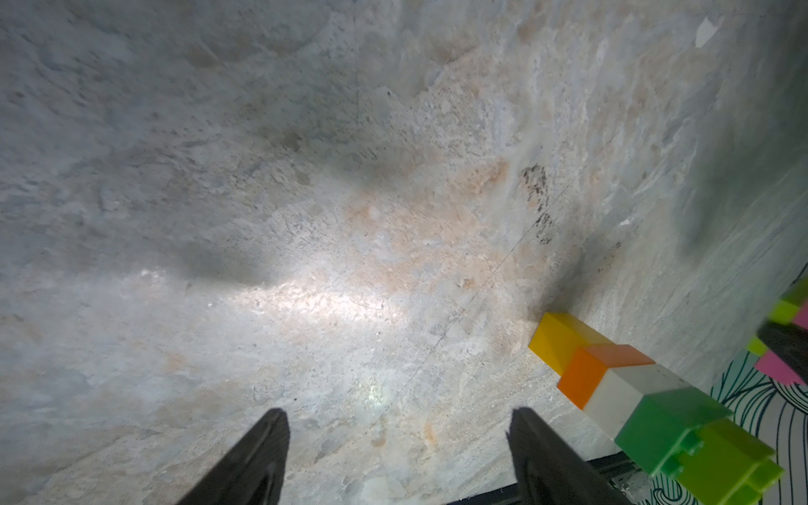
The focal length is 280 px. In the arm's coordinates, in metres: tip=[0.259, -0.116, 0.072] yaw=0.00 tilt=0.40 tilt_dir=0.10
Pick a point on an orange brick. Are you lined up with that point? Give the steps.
Orange brick: pixel (593, 358)
Where the gripper would land: (350, 310)
Error right in the image ≈ 0.136 m
Error up in the image ≈ -0.040 m
Image right, in the arm's axes = (cos(yaw), sin(yaw)) = (cos(0.00), sin(0.00)) = (1.000, 0.000)
Image up, in the arm's axes = (-sin(yaw), cos(yaw)) = (0.000, 1.000)
Move = error right * image right + error up * image up = 0.136 * (1.000, 0.000) + (-0.040) * (0.000, 1.000) = (0.136, -0.040) m
Goal = tip + move = (0.259, -0.116) + (0.136, -0.040) = (0.395, -0.156) m
Distance to move = sqrt(0.136^2 + (-0.040)^2) = 0.142 m
Lined up (within 0.02 m)? 0.142 >= 0.02, so no
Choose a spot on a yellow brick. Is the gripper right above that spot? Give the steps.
Yellow brick: pixel (562, 333)
Where the gripper would land: (350, 310)
Error right in the image ≈ 0.148 m
Error up in the image ≈ -0.047 m
Image right, in the arm's axes = (cos(yaw), sin(yaw)) = (cos(0.00), sin(0.00)) = (1.000, 0.000)
Image up, in the arm's axes = (-sin(yaw), cos(yaw)) = (0.000, 1.000)
Move = error right * image right + error up * image up = 0.148 * (1.000, 0.000) + (-0.047) * (0.000, 1.000) = (0.148, -0.047) m
Goal = tip + move = (0.259, -0.116) + (0.148, -0.047) = (0.407, -0.163) m
Distance to move = sqrt(0.148^2 + (-0.047)^2) = 0.155 m
Lined up (within 0.02 m)? 0.155 >= 0.02, so no
